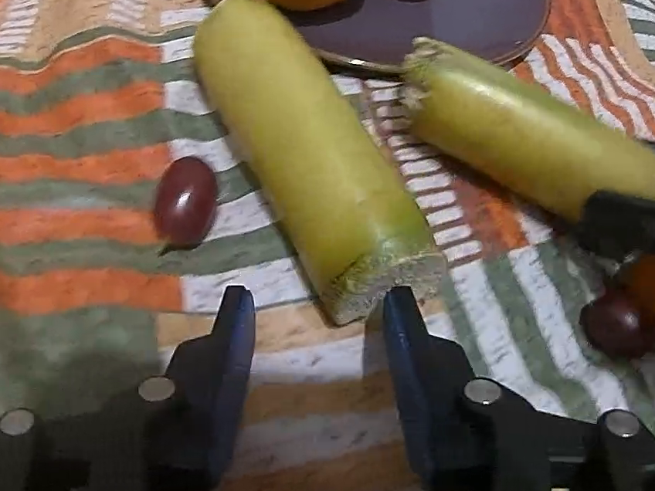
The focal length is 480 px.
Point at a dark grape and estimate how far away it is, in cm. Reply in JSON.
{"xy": [184, 200], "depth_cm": 13.0}
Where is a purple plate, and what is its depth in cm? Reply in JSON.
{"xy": [473, 6], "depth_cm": 22.3}
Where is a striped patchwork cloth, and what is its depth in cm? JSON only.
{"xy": [10, 69], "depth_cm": 16.2}
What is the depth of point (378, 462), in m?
0.100
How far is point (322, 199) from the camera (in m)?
0.122
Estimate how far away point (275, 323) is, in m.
0.122
